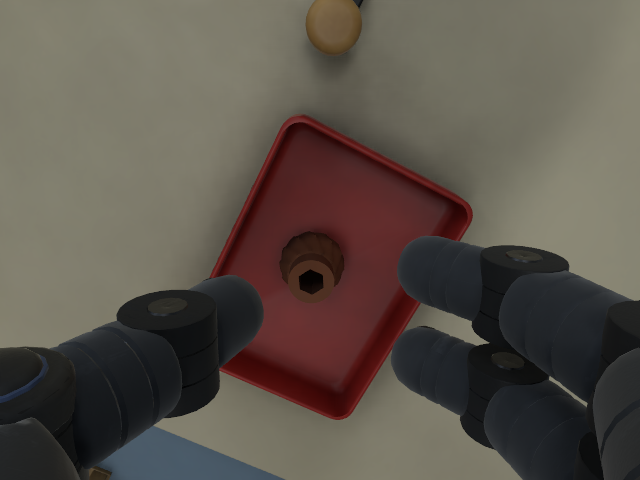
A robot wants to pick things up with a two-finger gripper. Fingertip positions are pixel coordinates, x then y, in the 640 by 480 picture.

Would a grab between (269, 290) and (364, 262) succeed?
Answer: Yes

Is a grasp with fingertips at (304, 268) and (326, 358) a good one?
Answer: No

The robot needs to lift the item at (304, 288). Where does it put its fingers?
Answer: [[301, 210], [321, 308]]

